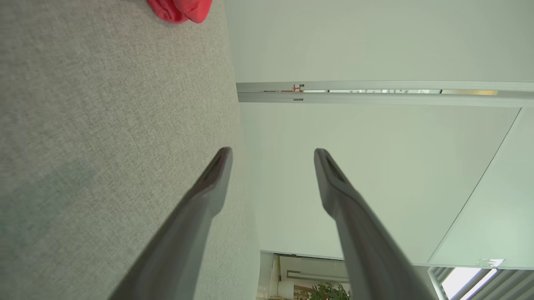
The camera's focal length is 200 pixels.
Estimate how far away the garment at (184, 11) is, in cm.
16.3
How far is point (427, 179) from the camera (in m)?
0.789
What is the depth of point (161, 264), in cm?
5.3
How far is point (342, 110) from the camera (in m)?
0.706
